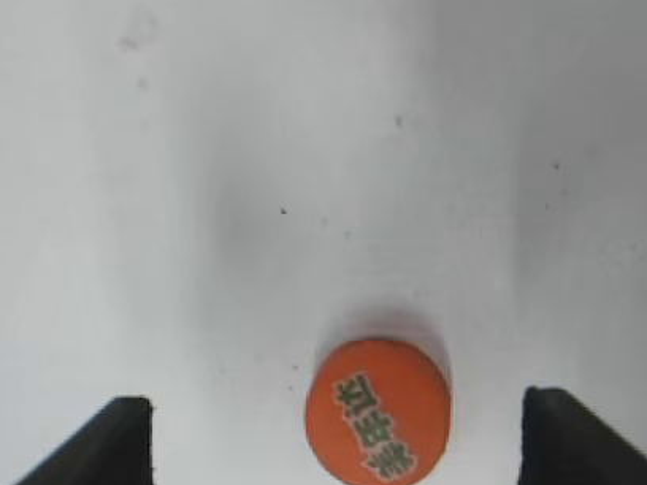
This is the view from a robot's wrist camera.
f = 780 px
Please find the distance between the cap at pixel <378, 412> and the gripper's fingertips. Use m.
0.016

